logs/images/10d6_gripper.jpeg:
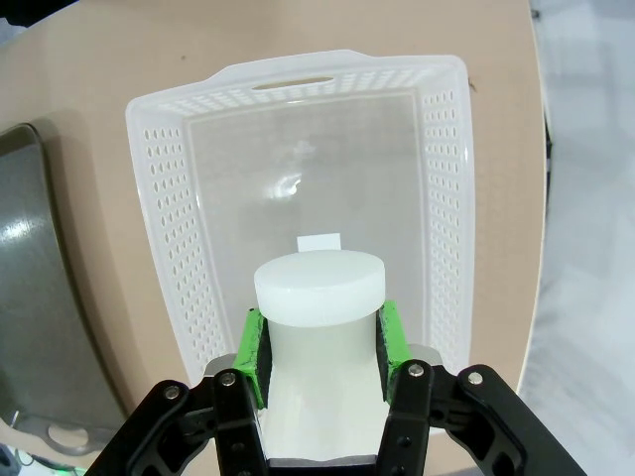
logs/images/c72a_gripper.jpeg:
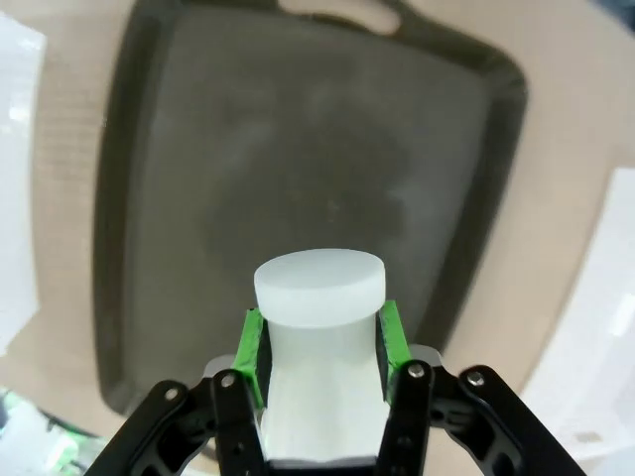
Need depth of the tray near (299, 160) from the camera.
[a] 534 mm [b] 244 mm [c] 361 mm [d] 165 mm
b
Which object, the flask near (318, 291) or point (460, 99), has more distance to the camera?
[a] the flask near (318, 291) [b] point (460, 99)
b
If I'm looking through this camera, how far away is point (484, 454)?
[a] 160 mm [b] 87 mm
b
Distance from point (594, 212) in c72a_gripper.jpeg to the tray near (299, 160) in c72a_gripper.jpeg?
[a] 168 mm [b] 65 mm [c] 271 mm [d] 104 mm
c
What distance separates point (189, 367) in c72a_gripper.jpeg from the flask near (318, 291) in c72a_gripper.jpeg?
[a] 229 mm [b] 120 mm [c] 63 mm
a
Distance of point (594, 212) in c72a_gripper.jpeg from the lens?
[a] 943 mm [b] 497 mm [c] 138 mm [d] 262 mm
d
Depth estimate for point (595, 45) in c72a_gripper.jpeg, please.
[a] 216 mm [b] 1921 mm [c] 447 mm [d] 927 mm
a
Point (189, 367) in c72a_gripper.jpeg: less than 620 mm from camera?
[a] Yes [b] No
a
